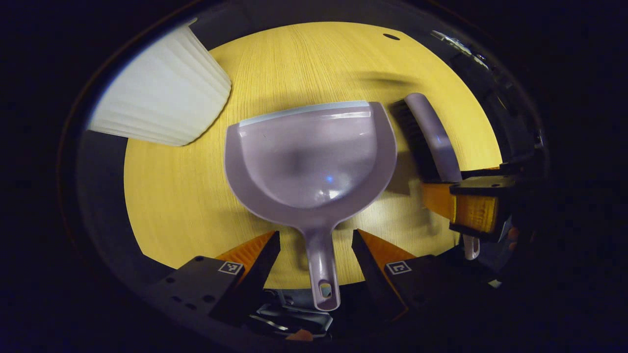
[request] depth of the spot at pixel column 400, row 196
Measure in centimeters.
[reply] 16.9 cm
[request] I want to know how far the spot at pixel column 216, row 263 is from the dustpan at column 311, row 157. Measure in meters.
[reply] 0.138 m
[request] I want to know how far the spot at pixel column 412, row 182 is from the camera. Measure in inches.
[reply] 6.6 in
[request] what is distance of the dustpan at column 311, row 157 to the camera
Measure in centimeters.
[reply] 16.3 cm
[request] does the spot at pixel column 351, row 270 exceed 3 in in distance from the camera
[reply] Yes
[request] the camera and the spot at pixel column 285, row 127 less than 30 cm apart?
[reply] Yes
